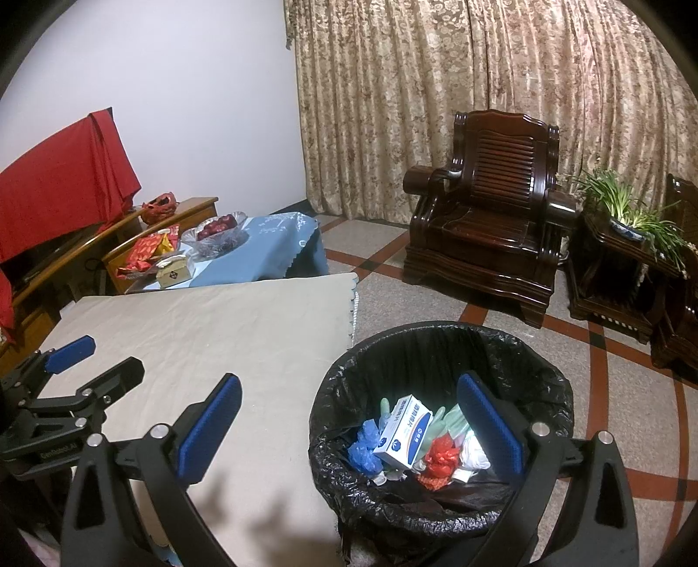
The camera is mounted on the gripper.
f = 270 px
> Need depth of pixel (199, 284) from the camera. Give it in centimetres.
69.1 cm
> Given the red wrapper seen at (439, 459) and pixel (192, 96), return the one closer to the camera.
the red wrapper seen at (439, 459)
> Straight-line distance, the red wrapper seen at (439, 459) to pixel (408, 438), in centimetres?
6.1 cm
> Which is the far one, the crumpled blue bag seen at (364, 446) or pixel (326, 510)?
the crumpled blue bag seen at (364, 446)
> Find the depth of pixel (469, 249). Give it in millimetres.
1147 mm
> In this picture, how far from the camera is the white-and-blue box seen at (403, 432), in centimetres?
33.5 cm
